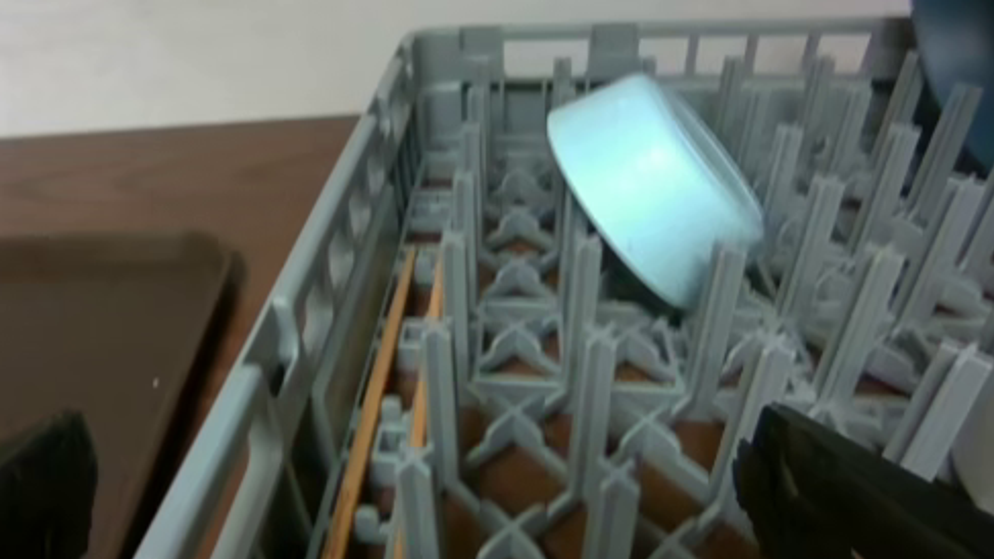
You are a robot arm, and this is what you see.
**Question:** How far ahead along the tool axis is the grey rack near (884, 298) from the TCP?
**Answer:** Approx. 14.1 cm.

**Question:** Does the grey rack near (884, 298) lie left or right of the jaws?
**Answer:** It's right for the grey rack near (884, 298).

